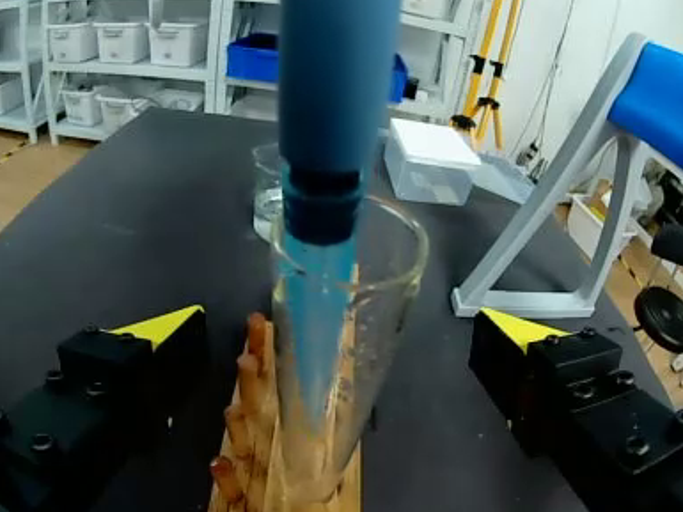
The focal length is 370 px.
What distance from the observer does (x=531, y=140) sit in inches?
90.32

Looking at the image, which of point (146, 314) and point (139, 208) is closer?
point (146, 314)

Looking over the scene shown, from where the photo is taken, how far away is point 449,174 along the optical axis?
45.1cm

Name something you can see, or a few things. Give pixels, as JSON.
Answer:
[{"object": "glass test tube", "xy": [362, 355]}, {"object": "beaker", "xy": [265, 193]}]

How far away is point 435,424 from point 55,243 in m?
0.372

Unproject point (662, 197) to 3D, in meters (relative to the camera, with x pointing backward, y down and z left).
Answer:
(-2.103, -0.298, -2.505)

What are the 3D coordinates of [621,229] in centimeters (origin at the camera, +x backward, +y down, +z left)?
(-26.9, -1.0, -25.2)

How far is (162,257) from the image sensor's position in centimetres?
32.1

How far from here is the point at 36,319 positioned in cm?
22.9

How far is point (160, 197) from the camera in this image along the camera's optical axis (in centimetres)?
39.0

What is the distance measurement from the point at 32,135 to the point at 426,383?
2666 millimetres

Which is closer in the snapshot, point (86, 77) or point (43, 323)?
point (43, 323)

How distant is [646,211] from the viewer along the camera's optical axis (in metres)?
2.121

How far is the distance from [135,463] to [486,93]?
2.298 meters

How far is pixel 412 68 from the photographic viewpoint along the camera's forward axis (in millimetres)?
1989

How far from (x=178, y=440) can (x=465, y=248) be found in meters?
0.343

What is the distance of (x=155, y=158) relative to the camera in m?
0.454

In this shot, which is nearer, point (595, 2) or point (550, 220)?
point (550, 220)
